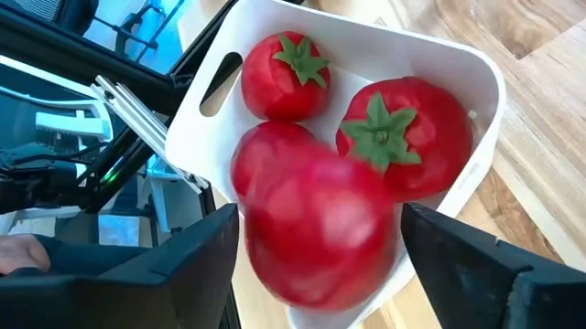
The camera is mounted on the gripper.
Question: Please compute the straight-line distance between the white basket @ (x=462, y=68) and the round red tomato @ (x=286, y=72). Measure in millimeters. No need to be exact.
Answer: 110 mm

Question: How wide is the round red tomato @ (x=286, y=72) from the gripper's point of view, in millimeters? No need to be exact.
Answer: 63 mm

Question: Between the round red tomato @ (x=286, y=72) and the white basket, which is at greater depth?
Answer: the round red tomato

